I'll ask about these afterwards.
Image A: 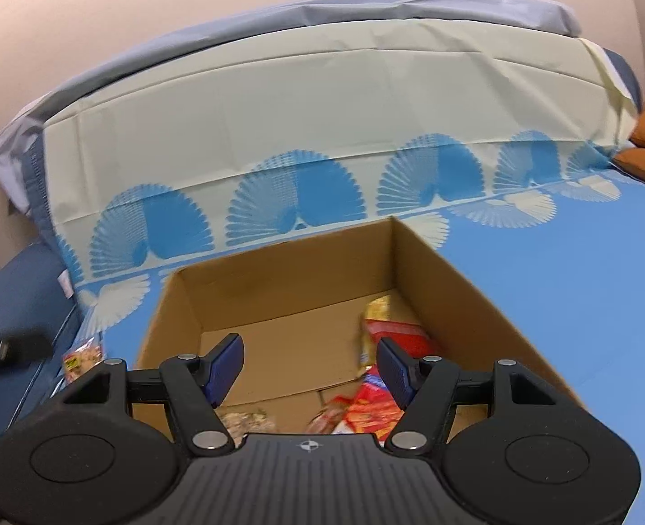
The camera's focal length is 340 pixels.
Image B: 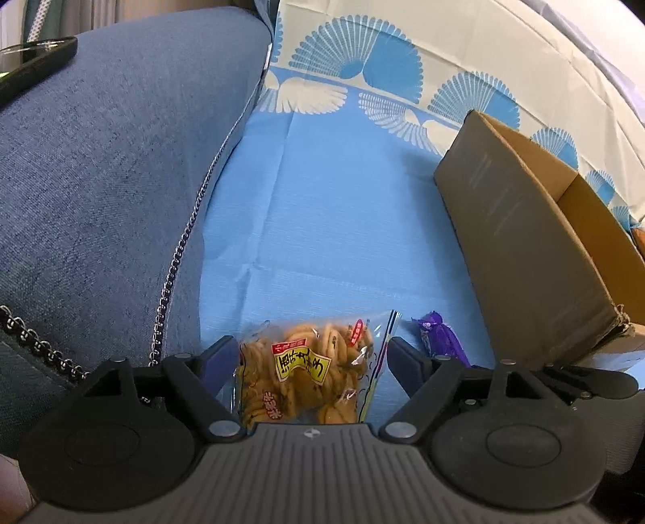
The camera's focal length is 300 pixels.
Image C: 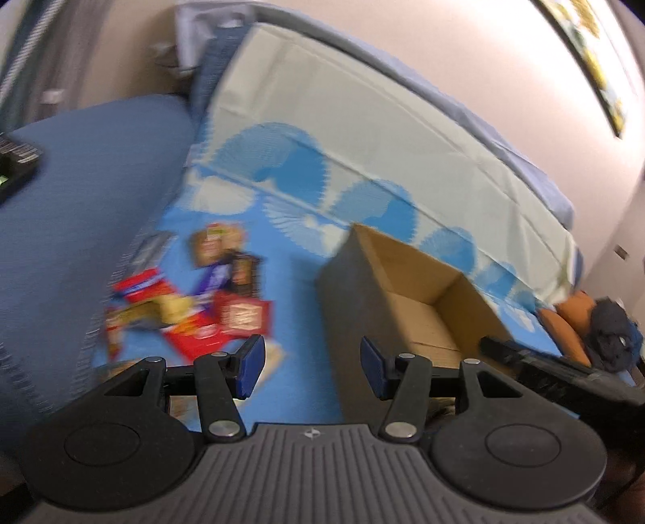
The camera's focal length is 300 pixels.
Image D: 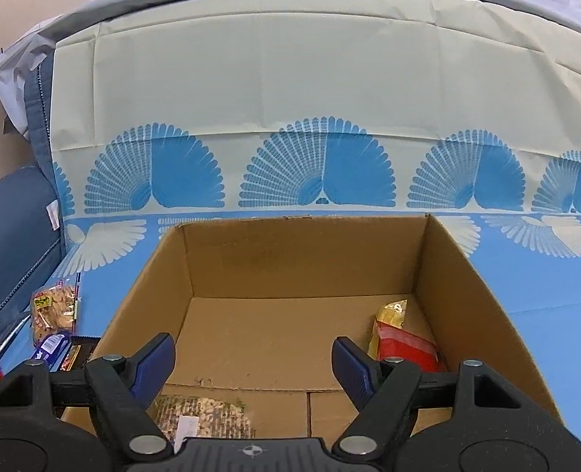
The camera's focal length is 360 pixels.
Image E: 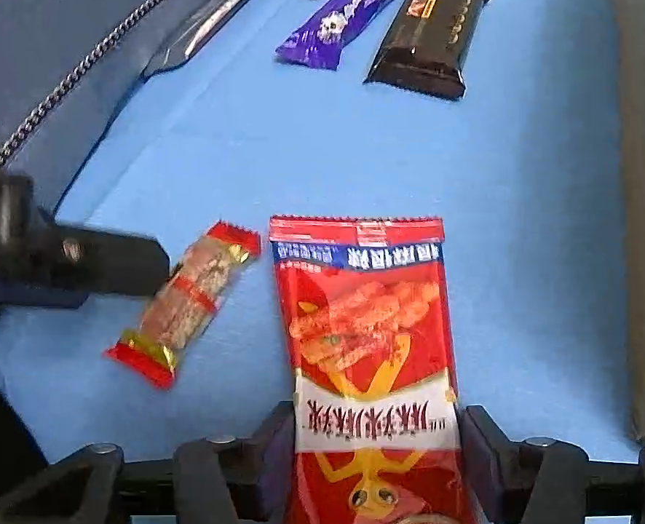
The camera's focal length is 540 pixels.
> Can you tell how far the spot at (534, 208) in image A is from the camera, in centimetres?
61.3
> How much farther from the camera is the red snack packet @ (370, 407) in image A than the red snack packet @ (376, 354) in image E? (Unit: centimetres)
9.4
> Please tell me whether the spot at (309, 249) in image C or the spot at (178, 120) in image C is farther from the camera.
spot at (309, 249) in image C
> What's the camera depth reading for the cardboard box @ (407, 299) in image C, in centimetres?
58.0
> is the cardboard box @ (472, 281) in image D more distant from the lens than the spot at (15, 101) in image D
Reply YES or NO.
NO
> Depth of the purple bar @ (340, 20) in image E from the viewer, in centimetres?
29.3
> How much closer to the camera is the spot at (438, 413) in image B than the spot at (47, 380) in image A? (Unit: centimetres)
32.0
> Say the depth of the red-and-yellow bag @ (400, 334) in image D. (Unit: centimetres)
30.5
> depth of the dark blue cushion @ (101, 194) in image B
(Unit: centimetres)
9.3
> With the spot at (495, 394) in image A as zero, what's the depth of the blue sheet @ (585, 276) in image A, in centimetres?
33.1
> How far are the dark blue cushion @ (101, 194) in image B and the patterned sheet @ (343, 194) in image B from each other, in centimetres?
27.1
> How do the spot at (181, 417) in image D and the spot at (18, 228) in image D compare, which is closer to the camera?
spot at (181, 417) in image D
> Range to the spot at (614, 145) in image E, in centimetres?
23.4
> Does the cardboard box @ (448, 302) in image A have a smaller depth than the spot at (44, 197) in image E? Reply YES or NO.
NO
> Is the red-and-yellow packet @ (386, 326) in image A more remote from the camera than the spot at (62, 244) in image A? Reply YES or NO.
NO
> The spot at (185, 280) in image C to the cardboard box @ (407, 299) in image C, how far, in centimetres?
41.6
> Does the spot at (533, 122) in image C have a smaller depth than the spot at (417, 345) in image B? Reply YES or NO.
NO
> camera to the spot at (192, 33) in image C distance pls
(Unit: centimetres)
48.7
